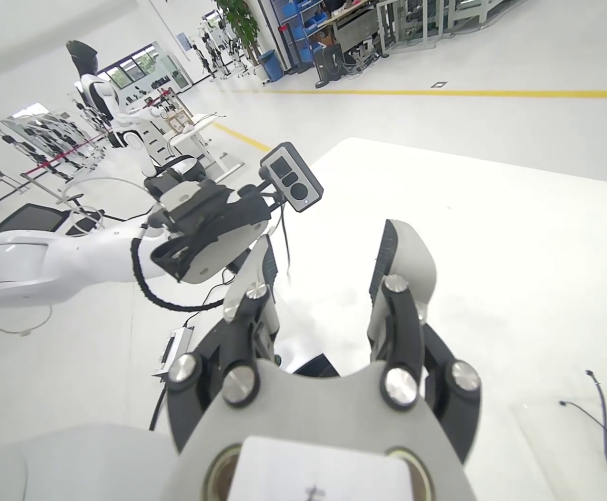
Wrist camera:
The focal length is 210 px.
I need to know: is the spot at (210, 64) over 30 feet from the camera? Write 1 for yes and 0 for no.
0
Depth reading at the spot at (76, 13)? Round it.
Roughly 14 feet
What's the spatial distance between the spot at (93, 359) and the spot at (471, 406)? Round it.
Roughly 8 feet
Estimate the camera's range to the spot at (93, 359). Round it.
Roughly 6 feet
